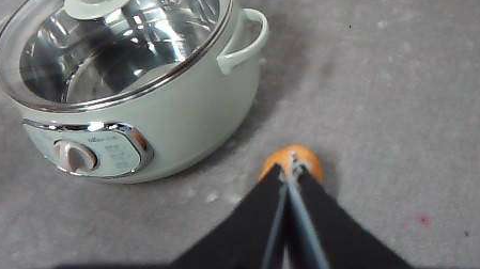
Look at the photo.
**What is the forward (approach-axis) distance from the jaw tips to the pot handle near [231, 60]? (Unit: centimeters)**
Roughly 30.1cm

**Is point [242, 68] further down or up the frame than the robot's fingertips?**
Up

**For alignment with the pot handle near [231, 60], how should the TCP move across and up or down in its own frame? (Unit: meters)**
Left by 0.055m, then down by 0.069m

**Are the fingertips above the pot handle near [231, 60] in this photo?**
No

